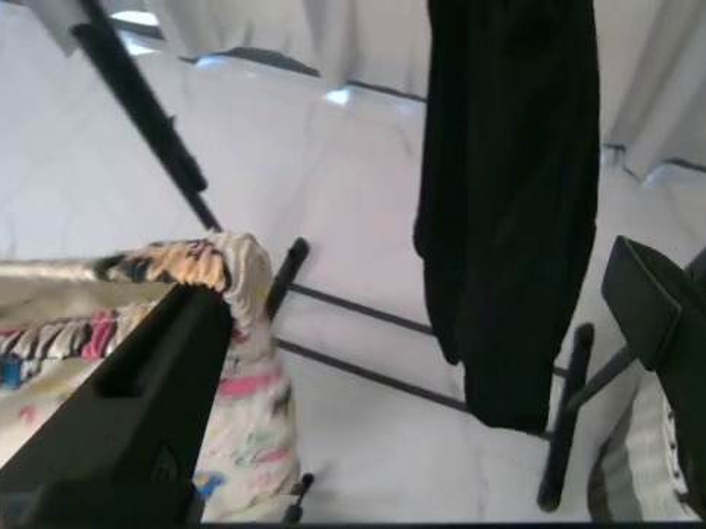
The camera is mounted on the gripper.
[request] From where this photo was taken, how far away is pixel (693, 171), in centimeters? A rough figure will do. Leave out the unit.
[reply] 122
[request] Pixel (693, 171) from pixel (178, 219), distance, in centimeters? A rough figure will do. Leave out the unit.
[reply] 142
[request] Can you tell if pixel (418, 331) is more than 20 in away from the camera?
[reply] Yes.
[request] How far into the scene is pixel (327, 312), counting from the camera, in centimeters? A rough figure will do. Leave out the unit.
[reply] 117
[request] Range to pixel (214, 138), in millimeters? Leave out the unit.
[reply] 1504
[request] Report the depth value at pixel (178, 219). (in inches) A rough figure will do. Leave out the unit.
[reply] 54
